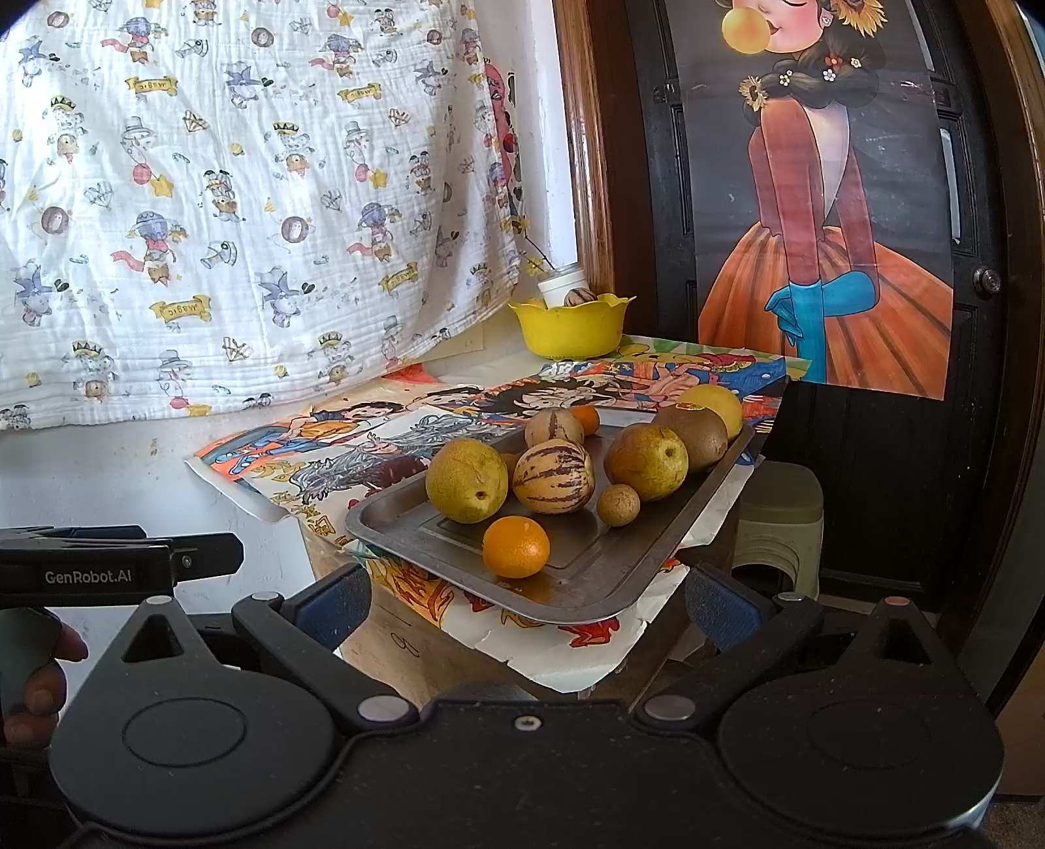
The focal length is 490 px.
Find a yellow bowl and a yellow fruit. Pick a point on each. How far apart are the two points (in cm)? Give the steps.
Yellow bowl: pixel (586, 331), depth ≈ 76.2 cm
Yellow fruit: pixel (466, 484), depth ≈ 29.1 cm
Offset in the image plane ≈ 24.6 cm
Depth offset = 76.2 - 29.1 = 47.1 cm
Distance = √(offset in the image plane² + depth offset²) = √(24.6² + 47.1²) = 53.1 cm
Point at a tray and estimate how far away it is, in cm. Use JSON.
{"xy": [596, 573], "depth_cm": 25.3}
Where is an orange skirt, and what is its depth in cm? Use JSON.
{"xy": [894, 346], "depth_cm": 79.9}
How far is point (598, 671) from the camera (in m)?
0.20
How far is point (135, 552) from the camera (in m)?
0.12
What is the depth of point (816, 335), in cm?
89.4
